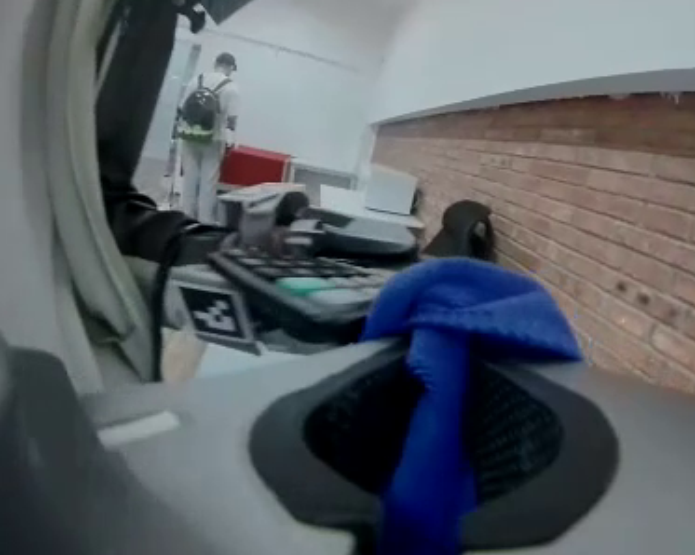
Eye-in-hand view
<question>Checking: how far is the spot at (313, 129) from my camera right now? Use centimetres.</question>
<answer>344.4</answer>
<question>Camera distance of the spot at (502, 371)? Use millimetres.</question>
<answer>79</answer>
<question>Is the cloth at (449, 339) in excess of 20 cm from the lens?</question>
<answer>No</answer>
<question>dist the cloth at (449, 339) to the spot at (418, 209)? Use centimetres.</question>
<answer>177.4</answer>
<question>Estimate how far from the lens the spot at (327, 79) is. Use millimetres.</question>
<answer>3162</answer>
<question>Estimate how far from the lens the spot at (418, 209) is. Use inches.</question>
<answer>69.3</answer>
